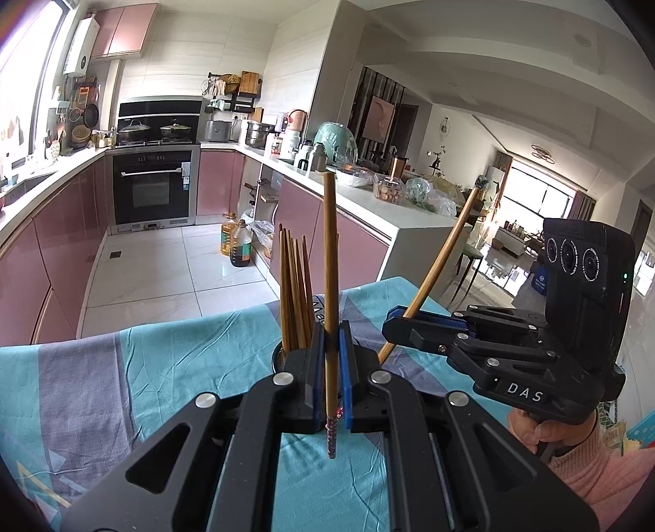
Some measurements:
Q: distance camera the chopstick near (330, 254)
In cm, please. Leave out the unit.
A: 12.0
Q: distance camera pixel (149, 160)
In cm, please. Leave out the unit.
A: 156.4
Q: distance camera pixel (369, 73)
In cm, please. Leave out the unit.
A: 278.2
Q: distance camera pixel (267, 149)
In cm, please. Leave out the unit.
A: 177.8
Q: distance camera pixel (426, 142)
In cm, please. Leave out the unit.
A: 388.0
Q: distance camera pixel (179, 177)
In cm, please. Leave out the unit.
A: 181.2
